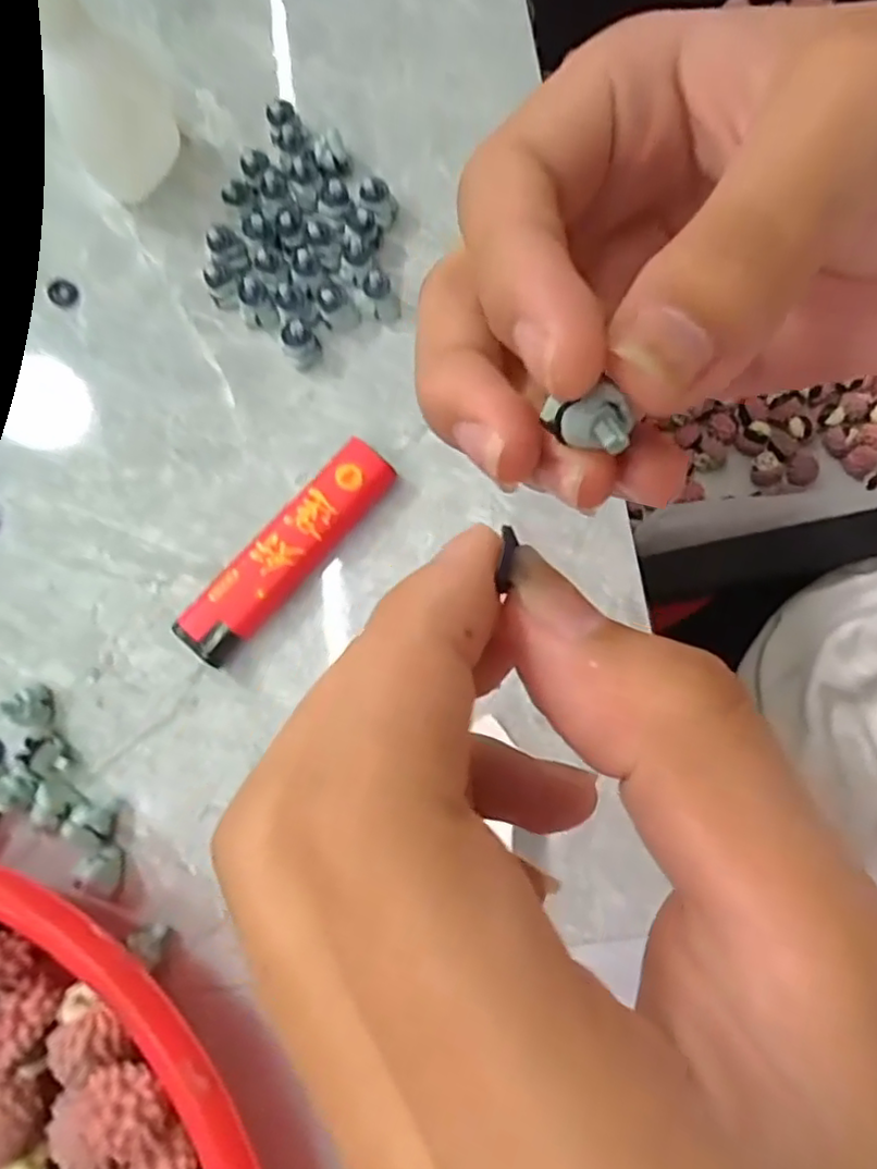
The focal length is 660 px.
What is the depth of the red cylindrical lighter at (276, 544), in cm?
19.7
